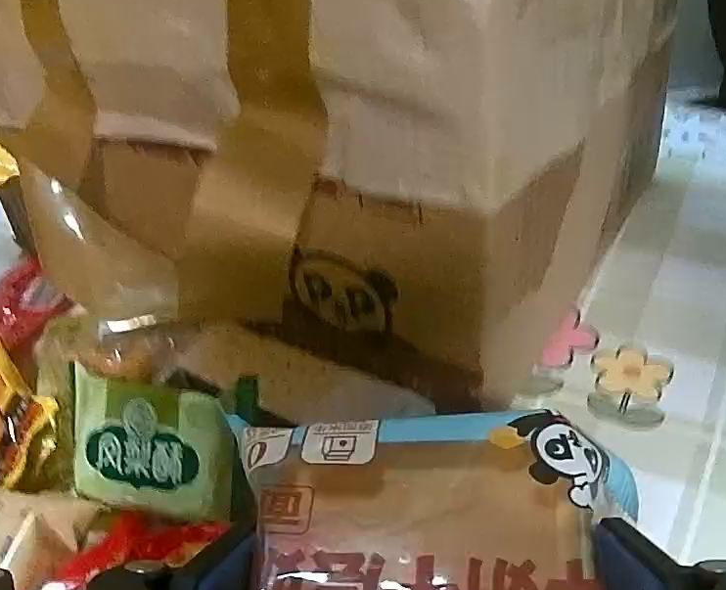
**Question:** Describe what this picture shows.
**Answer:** Packaged snacks, including a small green packet and a clear-fronted pack with a cartoon panda, sit in front of a large brown box with tape on it, with gripper parts visible at the bottom edge.

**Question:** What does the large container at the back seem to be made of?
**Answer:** It seems to be made of brown cardboard.

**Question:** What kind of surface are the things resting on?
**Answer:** A pale checked cloth or covering with a flower pattern

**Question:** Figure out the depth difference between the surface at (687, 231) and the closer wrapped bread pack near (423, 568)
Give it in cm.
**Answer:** It's 20.6 cm farther away.

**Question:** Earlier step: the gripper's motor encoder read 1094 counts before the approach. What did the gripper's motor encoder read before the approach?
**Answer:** It read 1094 counts.

